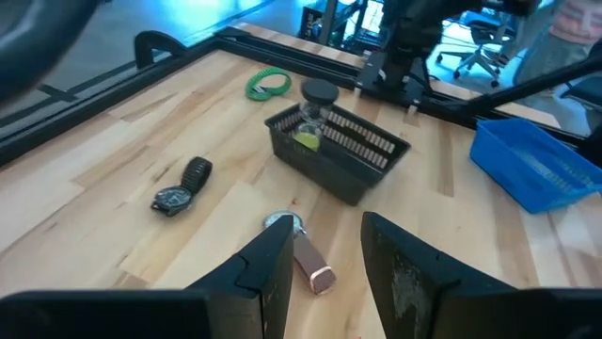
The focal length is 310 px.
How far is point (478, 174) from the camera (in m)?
0.46
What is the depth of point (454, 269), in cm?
6.5
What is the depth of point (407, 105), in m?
0.56
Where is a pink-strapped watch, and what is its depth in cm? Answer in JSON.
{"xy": [301, 248], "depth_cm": 29.0}
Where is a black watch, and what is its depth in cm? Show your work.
Pixel: (182, 186)
Edges: (160, 211), (211, 162)
Size in the image = √((211 − 160)² + (211 − 162)²) = 71 px
True size ≈ 7.5 cm
Distance = focal length × true size ÷ size in the image = 310 × 7.5 ÷ 71 = 32.7 cm
